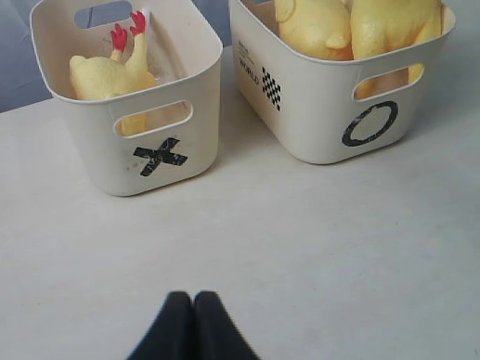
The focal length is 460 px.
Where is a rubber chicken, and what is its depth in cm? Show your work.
Pixel: (313, 25)
Opposite edges: (278, 30), (350, 30)
Size in the image = 350 − 278 = 72 px
Physical size ≈ 8.5 cm
Distance = focal length × physical size ÷ size in the image = 460 × 8.5 ÷ 72 = 54.3 cm
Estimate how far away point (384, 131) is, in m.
0.515
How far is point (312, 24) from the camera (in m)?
0.497
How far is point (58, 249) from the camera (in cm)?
48.4
